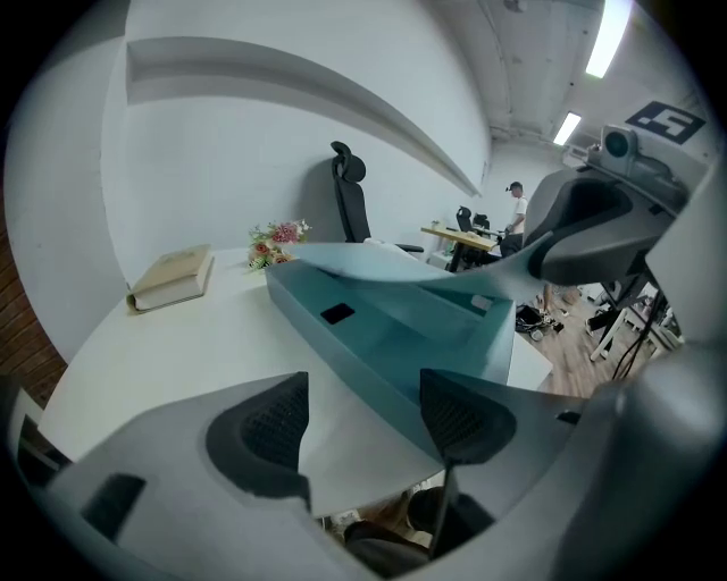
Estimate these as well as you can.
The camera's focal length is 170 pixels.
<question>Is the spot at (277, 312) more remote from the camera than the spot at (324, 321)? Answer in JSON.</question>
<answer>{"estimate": true}</answer>
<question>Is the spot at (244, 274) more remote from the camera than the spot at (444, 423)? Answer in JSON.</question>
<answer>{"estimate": true}</answer>
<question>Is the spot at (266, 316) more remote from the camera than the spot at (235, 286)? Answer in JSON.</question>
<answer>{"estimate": false}</answer>
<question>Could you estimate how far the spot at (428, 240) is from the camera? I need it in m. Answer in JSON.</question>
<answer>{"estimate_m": 2.283}</answer>
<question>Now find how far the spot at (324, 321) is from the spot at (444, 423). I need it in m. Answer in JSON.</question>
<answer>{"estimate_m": 0.121}</answer>
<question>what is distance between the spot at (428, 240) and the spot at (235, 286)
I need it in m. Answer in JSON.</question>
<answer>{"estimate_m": 2.421}</answer>
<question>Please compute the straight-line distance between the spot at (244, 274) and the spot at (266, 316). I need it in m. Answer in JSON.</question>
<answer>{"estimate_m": 0.178}</answer>
